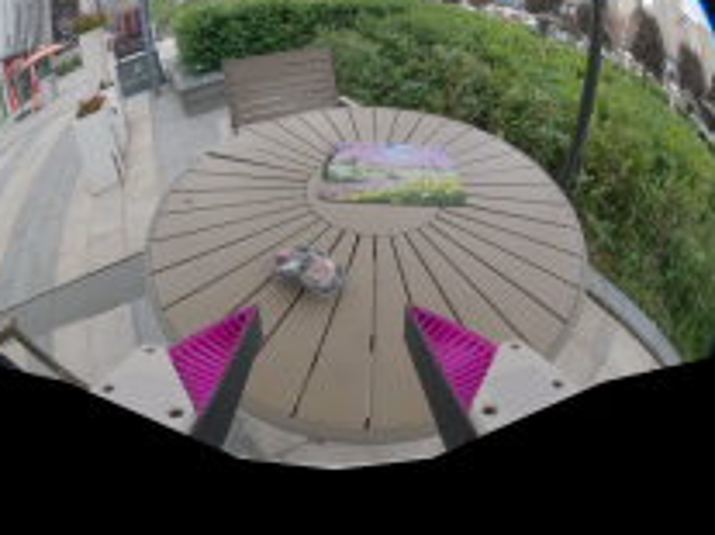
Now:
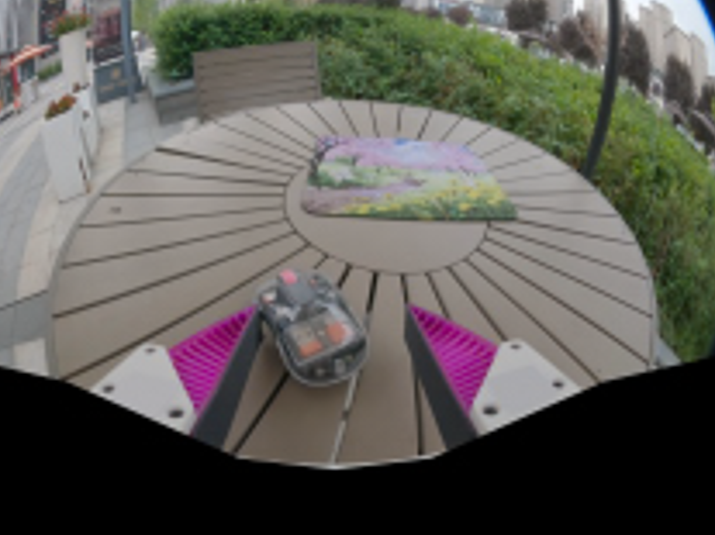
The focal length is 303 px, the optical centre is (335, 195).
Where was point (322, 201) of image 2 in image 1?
[330, 192]
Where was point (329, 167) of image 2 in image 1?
[336, 167]
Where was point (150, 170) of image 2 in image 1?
[203, 171]
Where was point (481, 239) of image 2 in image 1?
[433, 217]
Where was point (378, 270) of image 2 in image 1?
[360, 235]
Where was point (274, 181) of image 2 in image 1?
[298, 178]
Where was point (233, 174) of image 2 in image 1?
[269, 173]
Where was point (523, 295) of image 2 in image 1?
[454, 254]
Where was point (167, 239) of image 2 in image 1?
[229, 219]
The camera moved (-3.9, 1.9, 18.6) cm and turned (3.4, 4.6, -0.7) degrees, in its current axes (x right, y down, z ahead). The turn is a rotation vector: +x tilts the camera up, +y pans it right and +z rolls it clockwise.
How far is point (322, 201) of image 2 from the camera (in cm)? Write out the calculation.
Match in image 1: (330, 192)
Lens distortion: small
With the camera's turn undone = (330, 192) rotated by (-3.4, -4.6, 0.7) degrees = (305, 210)
Parallax in x = 305 - 322 = -17 px
Pixels from centre = 305 - 335 = -30 px
Depth = (focal length × move right - pixels from centre × move ahead) / parallax = (303 × (-3.9) - (-30) × 18.6) / (-17) = (-1181.7 - (-558)) / (-17) = -623.7 / (-17) = 36.7 cm
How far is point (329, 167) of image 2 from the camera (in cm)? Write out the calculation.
Match in image 1: (336, 167)
Lens distortion: small
With the camera's turn undone = (336, 167) rotated by (-3.4, -4.6, 0.7) degrees = (312, 185)
Parallax in y = 185 - 167 = 18 px
Pixels from centre = 185 - 195 = -10 px
Depth = (focal length × move down - pixels from centre × move ahead) / parallax = (303 × 1.9 - (-10) × 18.6) / 18 = (575.7 - (-186)) / 18 = 761.7 / 18 = 42.3 cm
